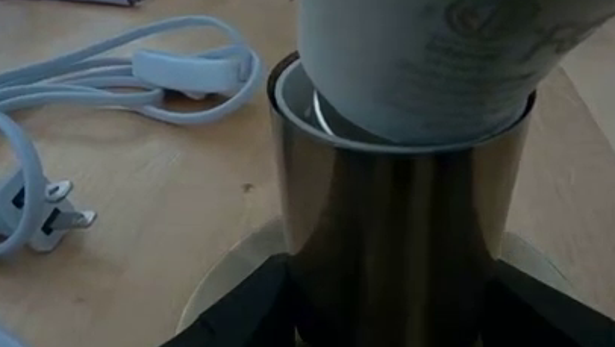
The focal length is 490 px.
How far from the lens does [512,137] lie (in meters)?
0.070

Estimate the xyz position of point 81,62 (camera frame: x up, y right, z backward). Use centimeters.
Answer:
(5.6, -11.4, -25.7)

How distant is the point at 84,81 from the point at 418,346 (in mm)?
221

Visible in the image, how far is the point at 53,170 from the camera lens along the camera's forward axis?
0.201 meters

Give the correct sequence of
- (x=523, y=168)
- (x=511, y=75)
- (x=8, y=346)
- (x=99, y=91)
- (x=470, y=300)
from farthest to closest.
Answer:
1. (x=99, y=91)
2. (x=523, y=168)
3. (x=8, y=346)
4. (x=470, y=300)
5. (x=511, y=75)

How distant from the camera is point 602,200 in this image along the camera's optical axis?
17.4 centimetres

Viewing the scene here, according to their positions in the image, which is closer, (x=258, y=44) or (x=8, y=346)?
(x=8, y=346)

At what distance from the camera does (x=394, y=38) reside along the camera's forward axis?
5.5 cm

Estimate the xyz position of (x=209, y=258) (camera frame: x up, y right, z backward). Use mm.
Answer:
(-27, -31, -157)

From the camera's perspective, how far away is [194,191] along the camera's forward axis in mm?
186

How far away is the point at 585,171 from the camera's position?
18.9cm

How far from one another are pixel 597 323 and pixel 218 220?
126 millimetres

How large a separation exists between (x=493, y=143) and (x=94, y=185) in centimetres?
16.3

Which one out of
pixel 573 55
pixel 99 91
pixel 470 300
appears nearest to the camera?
pixel 470 300

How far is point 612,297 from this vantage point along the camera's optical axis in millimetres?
137

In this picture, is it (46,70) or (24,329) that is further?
(46,70)

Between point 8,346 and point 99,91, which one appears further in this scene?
point 99,91

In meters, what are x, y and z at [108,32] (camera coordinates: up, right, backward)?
(0.091, -0.129, -0.331)

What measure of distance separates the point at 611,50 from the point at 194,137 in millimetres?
251

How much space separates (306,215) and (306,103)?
0.72 inches

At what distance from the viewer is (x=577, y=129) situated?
0.215 meters

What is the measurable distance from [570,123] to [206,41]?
214 mm

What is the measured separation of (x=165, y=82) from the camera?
23.2 centimetres
